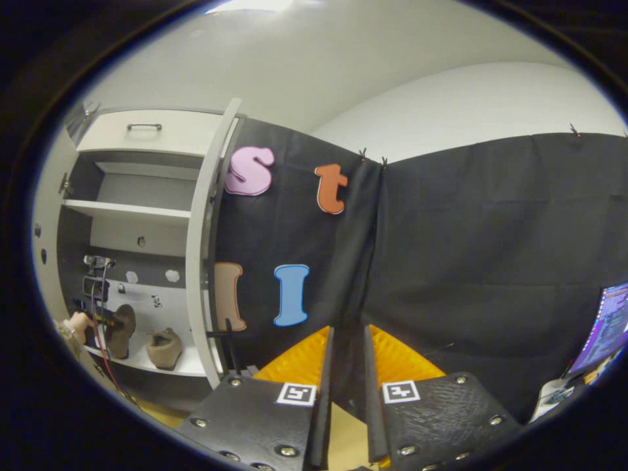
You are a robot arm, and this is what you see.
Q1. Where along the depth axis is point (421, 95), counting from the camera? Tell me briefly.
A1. About 1223mm from the camera.

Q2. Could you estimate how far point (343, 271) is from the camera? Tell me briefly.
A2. Roughly 950mm.

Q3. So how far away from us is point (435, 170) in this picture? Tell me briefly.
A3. I'd estimate 886mm.

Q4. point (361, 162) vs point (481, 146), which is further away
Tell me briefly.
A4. Point (361, 162) is the more distant one.

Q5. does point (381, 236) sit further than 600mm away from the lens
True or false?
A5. True.

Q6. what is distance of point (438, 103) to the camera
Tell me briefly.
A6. Approximately 1074mm.

